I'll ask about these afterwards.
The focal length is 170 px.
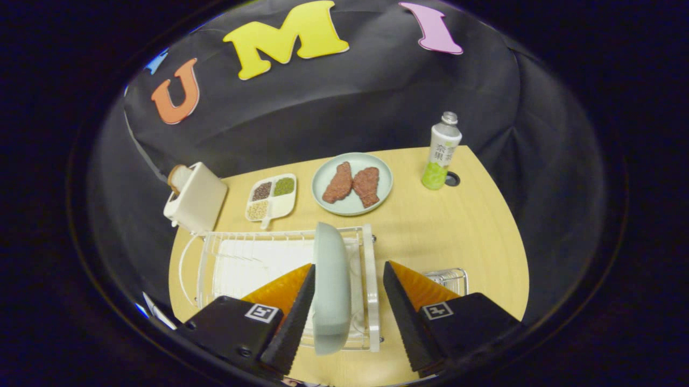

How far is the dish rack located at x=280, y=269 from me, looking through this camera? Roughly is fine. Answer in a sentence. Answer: The scene depth at the dish rack located at x=280, y=269 is 322mm.
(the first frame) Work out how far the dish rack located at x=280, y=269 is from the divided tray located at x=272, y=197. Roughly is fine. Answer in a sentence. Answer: As the crow flies, the dish rack located at x=280, y=269 to the divided tray located at x=272, y=197 is 237mm.
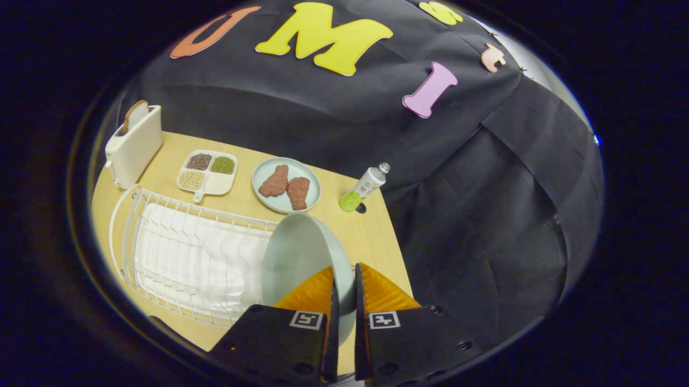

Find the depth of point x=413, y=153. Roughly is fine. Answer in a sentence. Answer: In camera coordinates, point x=413, y=153 has a depth of 798mm.
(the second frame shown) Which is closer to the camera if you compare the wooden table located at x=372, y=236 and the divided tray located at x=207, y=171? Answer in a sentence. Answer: For the wooden table located at x=372, y=236 versus the divided tray located at x=207, y=171, closer to the camera is the divided tray.
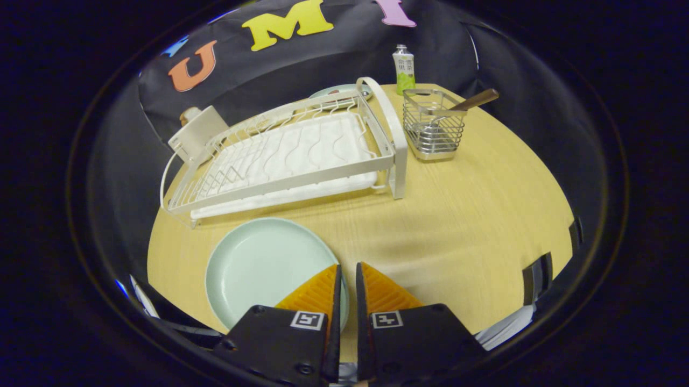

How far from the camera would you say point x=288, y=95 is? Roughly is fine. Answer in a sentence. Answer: The image puts point x=288, y=95 at a depth of 578mm.
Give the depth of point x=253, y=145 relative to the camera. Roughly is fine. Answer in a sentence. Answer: Point x=253, y=145 appears at a camera distance of 393mm.
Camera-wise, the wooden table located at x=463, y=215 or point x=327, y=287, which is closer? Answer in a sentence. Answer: Comparing the wooden table located at x=463, y=215 with point x=327, y=287, the nearer to the camera is point x=327, y=287.
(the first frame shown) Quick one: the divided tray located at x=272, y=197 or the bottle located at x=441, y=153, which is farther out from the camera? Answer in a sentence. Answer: When the bottle located at x=441, y=153 and the divided tray located at x=272, y=197 are compared by camera distance, the farther is the divided tray.
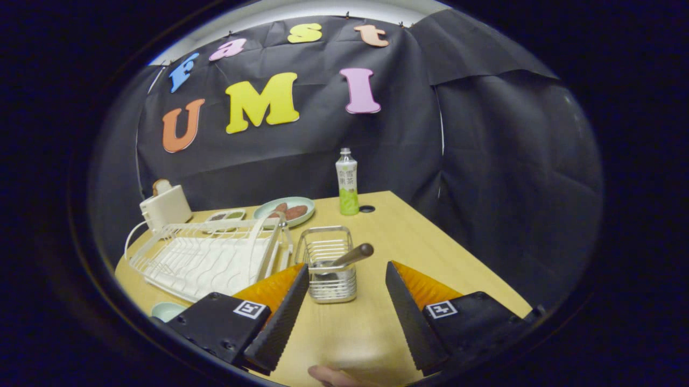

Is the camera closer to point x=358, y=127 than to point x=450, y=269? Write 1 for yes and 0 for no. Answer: 0
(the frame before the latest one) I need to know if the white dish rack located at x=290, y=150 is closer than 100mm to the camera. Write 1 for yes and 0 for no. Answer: 0
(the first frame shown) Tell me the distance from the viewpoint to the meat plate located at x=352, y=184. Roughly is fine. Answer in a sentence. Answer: The scene depth at the meat plate located at x=352, y=184 is 441mm.
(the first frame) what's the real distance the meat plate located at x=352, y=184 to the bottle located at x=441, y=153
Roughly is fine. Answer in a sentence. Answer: The actual distance between the meat plate located at x=352, y=184 and the bottle located at x=441, y=153 is close to 233mm.
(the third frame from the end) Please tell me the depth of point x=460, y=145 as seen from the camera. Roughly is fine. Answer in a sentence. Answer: Point x=460, y=145 appears at a camera distance of 768mm.
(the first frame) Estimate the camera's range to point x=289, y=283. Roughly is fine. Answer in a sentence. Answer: Point x=289, y=283 sits 106mm from the camera.
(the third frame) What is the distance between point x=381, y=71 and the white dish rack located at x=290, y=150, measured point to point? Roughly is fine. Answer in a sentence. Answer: The straight-line distance between point x=381, y=71 and the white dish rack located at x=290, y=150 is 603mm.
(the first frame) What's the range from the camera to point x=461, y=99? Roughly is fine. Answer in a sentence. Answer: The scene depth at point x=461, y=99 is 414mm.
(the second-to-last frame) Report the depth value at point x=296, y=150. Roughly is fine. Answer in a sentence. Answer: Point x=296, y=150 lies at roughly 329mm from the camera.
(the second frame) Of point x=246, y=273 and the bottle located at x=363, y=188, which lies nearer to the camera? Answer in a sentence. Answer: Between the bottle located at x=363, y=188 and point x=246, y=273, the nearer to the camera turns out to be point x=246, y=273.
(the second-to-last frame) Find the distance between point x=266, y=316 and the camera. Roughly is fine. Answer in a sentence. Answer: Relative to the camera, point x=266, y=316 sits at a depth of 56mm.
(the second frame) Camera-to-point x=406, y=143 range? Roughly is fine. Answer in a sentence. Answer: The camera sees point x=406, y=143 at a depth of 737mm.
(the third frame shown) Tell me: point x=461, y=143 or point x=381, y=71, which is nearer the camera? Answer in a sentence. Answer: Of point x=461, y=143 and point x=381, y=71, the shallower in depth is point x=461, y=143.
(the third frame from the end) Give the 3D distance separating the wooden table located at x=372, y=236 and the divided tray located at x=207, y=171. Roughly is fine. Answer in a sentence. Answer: The distance separating the wooden table located at x=372, y=236 and the divided tray located at x=207, y=171 is roughly 575mm.
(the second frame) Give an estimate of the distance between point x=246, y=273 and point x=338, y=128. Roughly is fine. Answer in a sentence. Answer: The distance separating point x=246, y=273 and point x=338, y=128 is roughly 611mm.
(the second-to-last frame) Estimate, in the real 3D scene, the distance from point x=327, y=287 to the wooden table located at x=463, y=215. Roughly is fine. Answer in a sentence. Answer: The vector from point x=327, y=287 to the wooden table located at x=463, y=215 has a length of 178mm.
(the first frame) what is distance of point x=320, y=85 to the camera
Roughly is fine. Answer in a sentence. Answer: Looking through the camera, point x=320, y=85 is about 393mm away.
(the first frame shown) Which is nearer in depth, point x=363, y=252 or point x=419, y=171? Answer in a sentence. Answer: Between point x=419, y=171 and point x=363, y=252, the nearer to the camera turns out to be point x=363, y=252.
